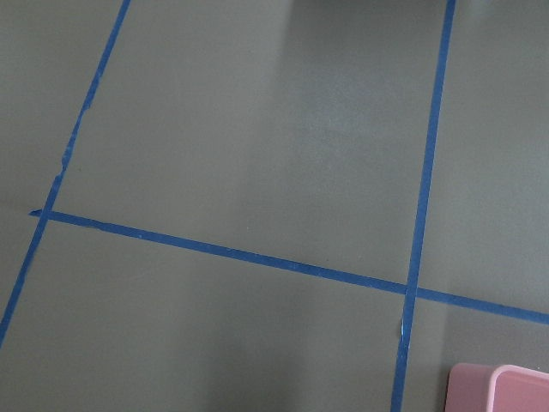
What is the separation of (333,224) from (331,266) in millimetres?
44

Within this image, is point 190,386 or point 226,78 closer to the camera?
point 190,386

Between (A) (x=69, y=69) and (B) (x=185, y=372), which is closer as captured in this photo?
(B) (x=185, y=372)

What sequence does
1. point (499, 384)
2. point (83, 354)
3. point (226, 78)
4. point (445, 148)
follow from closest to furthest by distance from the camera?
point (499, 384) < point (83, 354) < point (445, 148) < point (226, 78)

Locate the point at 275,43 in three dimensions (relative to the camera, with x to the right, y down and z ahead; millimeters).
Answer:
(0, -194, 477)

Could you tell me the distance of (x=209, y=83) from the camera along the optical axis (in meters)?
0.468

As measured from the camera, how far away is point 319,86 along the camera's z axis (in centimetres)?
46.0

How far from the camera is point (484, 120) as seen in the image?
44.1cm

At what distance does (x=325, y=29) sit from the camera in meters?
0.479

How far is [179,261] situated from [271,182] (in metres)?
0.129

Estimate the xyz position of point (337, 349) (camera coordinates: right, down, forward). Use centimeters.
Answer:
(6.1, 14.2, 38.8)

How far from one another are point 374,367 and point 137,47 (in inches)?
17.70

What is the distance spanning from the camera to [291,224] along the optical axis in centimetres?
42.1

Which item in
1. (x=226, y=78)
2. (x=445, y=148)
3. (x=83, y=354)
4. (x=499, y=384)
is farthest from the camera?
(x=226, y=78)

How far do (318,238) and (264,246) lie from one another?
0.058 meters

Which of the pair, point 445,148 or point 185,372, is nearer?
point 185,372

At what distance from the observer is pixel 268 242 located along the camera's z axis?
1.370 feet

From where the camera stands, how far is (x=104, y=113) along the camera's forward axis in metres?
0.464

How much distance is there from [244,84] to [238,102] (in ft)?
0.079

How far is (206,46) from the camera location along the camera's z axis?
48.1 cm

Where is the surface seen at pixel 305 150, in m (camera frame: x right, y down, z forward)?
(0.034, -0.060, 0.441)

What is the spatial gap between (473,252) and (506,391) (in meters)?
0.132

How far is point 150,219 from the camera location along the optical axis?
430 mm
